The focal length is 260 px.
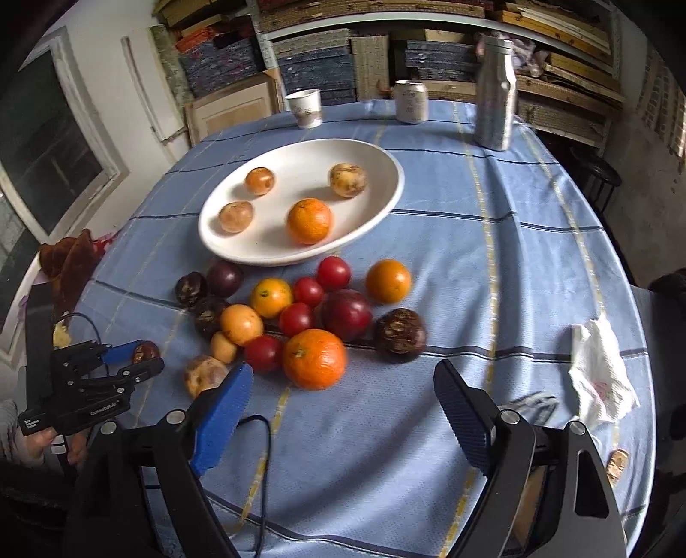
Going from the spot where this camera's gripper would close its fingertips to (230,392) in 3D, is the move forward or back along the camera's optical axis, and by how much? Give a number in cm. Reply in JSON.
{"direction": "back", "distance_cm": 3.8}

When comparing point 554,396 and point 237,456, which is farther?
point 237,456

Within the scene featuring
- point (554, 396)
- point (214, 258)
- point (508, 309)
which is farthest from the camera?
point (214, 258)

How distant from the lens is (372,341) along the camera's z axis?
20.7 centimetres

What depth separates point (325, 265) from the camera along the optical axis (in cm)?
22.7

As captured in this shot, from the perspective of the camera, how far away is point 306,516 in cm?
13.2

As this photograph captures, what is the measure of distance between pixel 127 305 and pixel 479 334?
0.434m

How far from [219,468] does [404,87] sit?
611 mm

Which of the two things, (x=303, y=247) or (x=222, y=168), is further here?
(x=222, y=168)

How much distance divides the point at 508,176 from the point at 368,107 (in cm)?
38.7

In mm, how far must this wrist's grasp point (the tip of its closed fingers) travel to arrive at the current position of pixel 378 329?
70

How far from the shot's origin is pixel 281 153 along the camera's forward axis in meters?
0.366

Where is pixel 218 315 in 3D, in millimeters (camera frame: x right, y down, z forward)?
(-118, 21, 225)

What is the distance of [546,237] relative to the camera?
0.236 meters

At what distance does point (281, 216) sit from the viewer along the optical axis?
0.307 m

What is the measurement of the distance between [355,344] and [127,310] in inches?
12.74

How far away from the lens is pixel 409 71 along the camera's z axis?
0.960 meters

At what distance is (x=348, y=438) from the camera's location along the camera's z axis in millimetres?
168

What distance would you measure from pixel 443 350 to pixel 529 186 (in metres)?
0.290

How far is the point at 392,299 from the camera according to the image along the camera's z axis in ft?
0.682

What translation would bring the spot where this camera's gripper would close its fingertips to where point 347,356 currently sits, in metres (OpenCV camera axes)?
(0.001, 0.014, 0.076)

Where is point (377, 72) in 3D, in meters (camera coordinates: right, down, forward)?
(0.162, -1.104, 0.979)

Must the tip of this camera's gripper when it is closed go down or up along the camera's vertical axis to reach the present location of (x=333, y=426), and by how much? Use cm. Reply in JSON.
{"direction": "down", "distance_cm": 6.1}

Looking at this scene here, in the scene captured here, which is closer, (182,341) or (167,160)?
(182,341)

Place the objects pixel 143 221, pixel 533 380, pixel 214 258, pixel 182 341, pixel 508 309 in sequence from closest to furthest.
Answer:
pixel 533 380 < pixel 508 309 < pixel 182 341 < pixel 214 258 < pixel 143 221

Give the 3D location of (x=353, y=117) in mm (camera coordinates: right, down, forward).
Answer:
(20, -391, 498)

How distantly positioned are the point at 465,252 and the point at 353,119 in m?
0.434
